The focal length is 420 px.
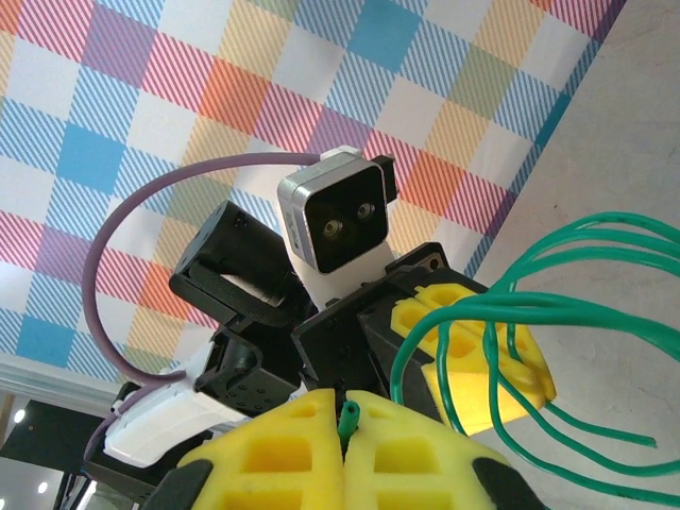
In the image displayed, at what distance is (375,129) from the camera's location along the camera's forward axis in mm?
673

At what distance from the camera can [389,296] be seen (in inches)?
7.80

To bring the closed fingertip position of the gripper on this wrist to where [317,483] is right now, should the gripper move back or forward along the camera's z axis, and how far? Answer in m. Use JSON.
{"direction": "back", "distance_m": 0.034}

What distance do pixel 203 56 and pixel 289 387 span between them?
53.1cm

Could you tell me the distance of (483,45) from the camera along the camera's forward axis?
2.121ft

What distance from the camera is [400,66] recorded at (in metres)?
0.645

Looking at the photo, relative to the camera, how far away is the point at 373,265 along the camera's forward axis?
0.208 meters

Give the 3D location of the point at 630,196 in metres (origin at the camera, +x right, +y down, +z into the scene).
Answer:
(0.330, -0.068, 0.461)

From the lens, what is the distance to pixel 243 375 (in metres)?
0.297

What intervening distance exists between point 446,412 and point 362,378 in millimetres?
56

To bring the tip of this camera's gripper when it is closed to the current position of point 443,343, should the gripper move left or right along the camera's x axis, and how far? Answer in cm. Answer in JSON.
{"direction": "right", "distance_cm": 3.9}

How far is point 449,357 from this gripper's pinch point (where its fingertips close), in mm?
74

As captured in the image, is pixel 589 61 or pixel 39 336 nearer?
pixel 589 61

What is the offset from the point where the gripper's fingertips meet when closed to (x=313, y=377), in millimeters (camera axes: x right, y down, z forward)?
(-11, 21, 102)

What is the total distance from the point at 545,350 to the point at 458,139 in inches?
14.36

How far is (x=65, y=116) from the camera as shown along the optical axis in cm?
62.9

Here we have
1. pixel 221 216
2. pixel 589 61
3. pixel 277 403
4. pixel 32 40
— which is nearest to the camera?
pixel 221 216

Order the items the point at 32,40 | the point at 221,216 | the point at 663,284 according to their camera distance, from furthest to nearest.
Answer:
the point at 32,40 > the point at 663,284 > the point at 221,216

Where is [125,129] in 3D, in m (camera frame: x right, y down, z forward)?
(-0.323, -0.197, 0.641)

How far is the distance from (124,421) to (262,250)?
0.911ft

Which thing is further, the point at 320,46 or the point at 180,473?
the point at 320,46

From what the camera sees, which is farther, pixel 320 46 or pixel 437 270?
pixel 320 46

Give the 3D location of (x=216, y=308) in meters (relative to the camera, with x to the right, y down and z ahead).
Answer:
(-0.078, 0.034, 0.275)

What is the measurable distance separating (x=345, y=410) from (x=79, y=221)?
74.1cm

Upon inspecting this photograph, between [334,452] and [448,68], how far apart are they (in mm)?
695

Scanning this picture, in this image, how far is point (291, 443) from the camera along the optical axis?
0.072 metres

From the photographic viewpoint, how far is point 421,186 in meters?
0.711
